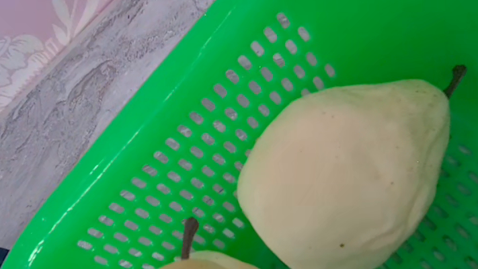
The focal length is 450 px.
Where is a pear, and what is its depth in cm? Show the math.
Position in the image: (345, 160)
Endpoints: (239, 200), (439, 167)
Span in pixels = sqrt((439 - 239)**2 + (200 - 167)**2) = 203 px
Real span ~ 7.4 cm
Distance = focal length * real span / span in pixels = 450 * 7.4 / 203 = 16.4 cm
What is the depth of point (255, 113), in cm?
19.7
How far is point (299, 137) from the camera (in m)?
0.163
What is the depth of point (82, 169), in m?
0.192
